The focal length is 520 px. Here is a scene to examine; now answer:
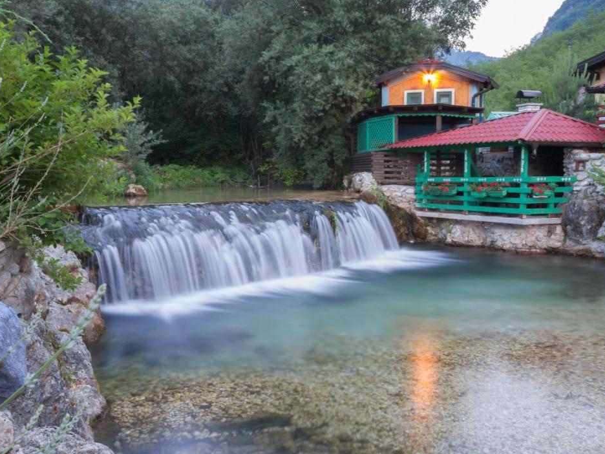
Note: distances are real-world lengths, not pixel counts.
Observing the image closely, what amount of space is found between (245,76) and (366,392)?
2310 cm

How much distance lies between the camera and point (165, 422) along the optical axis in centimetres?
534

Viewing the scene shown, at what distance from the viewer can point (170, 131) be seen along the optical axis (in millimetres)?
32367

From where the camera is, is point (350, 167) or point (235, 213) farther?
point (350, 167)

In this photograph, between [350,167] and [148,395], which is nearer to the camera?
[148,395]

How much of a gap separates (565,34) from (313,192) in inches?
1596

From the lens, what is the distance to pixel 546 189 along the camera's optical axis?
48.7 feet

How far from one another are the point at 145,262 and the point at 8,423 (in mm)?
7508

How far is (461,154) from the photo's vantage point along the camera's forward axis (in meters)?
20.7

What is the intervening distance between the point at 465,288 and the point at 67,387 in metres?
8.61

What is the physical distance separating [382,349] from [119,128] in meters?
4.68

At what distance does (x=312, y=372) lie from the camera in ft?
21.9

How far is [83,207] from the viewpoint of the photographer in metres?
10.9

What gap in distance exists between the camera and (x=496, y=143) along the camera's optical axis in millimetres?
15531

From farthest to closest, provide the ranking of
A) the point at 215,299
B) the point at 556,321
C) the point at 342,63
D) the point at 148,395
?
the point at 342,63 > the point at 215,299 > the point at 556,321 > the point at 148,395

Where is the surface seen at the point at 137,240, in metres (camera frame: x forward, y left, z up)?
(10.75, 3.38, -0.27)

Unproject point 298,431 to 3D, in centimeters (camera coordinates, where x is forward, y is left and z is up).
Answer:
(517, 3, -199)

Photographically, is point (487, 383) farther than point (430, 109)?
No

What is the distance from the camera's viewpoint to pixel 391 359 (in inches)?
279

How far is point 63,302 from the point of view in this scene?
6.74m

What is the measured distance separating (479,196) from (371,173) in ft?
18.4

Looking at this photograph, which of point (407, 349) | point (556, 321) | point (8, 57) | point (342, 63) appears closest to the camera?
point (8, 57)

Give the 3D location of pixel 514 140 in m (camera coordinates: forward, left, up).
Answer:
(15.08, -6.13, 2.50)
